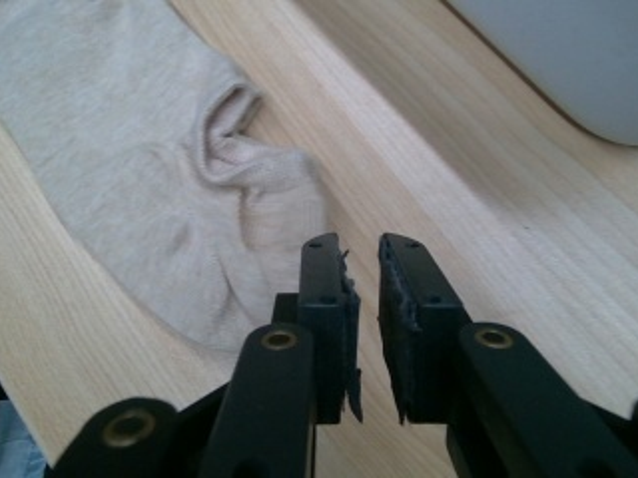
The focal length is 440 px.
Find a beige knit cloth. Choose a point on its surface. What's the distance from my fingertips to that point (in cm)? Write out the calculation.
Where the fingertips would meet: pixel (356, 264), depth ≈ 11.2 cm
Beige knit cloth: pixel (190, 204), depth ≈ 16.3 cm
Forward = object depth − fingertip depth = 16.3 − 11.2 = 5.1 cm
Right of the fingertips ≈ -5.8 cm
Down from the fingertips ≈ -2.0 cm
Total distance = √(forward² + right² + down²) = √(5.1² + (-5.8)² + (-2.0)²) = 8.0 cm
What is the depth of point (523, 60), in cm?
15.5
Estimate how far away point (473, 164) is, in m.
0.160
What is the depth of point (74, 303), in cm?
15.8
